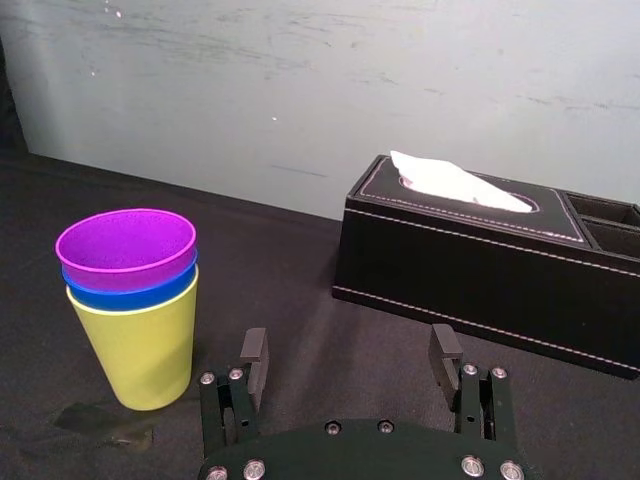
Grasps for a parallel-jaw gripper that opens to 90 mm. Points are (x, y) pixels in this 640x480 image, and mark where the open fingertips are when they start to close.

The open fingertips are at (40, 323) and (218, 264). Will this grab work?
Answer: Yes

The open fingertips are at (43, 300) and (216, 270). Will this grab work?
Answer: Yes

